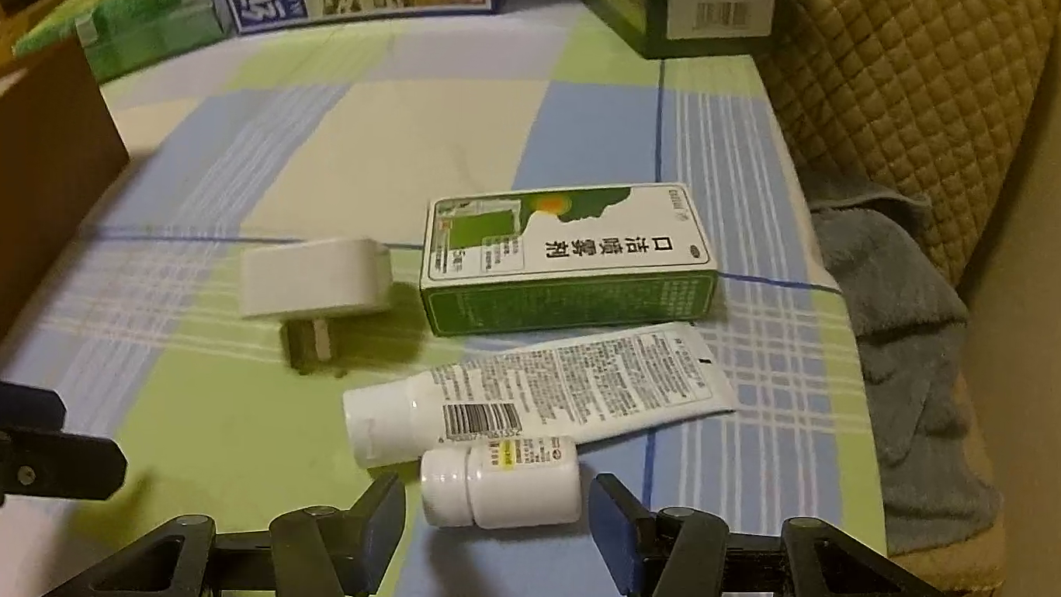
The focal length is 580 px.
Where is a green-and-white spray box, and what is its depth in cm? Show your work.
Location: (565, 260)
Endpoints: (422, 267), (708, 249)
Size in the image = sqrt((708 - 422)**2 + (267 - 249)**2) = 287 px
Real size ~ 11.2 cm
Distance from the camera = focal length * real size / size in the image = 580 * 11.2 / 287 = 22.6 cm
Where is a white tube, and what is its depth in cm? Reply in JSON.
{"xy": [536, 397], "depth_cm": 20.1}
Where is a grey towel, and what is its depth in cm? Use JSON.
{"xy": [903, 337], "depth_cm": 48.7}
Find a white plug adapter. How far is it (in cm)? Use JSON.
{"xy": [316, 279], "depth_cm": 20.5}
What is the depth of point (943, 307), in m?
0.468
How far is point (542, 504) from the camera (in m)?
0.168
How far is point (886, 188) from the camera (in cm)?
51.7
